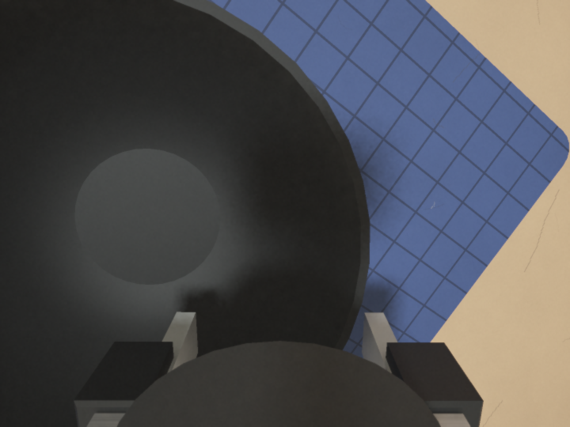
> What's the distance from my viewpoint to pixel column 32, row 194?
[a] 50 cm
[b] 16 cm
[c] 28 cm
[b]
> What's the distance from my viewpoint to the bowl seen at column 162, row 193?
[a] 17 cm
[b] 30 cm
[a]
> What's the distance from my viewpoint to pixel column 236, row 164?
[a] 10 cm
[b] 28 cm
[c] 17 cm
[c]
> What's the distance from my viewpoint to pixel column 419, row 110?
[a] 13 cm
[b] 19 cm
[b]
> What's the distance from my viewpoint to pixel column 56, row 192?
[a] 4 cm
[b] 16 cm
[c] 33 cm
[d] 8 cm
[b]
